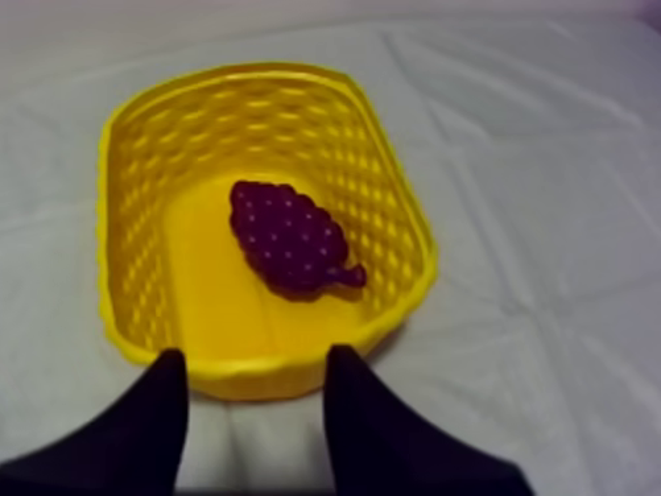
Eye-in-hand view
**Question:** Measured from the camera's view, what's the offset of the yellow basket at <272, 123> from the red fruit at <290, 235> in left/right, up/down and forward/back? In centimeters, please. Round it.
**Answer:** left by 1 centimetre / up by 9 centimetres / forward by 5 centimetres

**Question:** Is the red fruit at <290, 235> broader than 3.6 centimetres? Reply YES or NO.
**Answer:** YES

